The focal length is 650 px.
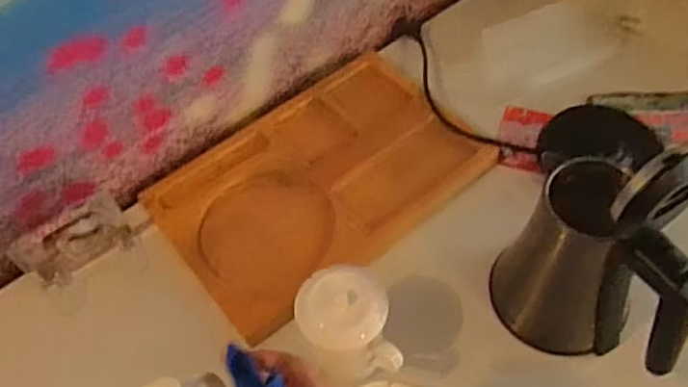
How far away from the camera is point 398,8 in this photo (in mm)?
920

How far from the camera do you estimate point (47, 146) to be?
0.685m

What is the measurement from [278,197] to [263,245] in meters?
0.062

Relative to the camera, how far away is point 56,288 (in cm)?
72.8

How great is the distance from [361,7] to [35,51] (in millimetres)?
415

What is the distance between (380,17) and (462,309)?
0.436 m

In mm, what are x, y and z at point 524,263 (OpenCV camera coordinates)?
(176, 68, 636)

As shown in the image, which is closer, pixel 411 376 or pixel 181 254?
pixel 411 376

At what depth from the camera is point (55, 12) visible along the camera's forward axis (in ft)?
1.993

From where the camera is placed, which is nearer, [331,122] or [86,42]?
[86,42]

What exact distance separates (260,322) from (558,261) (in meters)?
0.304

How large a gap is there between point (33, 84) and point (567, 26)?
726mm

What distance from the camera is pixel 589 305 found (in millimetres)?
603

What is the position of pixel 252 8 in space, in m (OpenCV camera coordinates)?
(-0.103, -0.211, 0.743)

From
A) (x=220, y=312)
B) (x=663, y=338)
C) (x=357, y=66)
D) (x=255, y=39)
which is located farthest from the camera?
(x=357, y=66)

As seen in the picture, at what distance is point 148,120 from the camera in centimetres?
75.2

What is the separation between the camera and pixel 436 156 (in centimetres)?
77.2

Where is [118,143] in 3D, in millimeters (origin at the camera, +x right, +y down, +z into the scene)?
(-258, -57, 745)

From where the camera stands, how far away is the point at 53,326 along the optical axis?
0.692m

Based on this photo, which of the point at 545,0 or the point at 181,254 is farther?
the point at 545,0

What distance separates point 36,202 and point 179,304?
0.629 ft

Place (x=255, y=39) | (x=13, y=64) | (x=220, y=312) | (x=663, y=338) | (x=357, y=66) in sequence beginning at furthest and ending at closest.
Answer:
(x=357, y=66)
(x=255, y=39)
(x=220, y=312)
(x=13, y=64)
(x=663, y=338)

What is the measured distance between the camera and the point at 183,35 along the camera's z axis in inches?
27.76
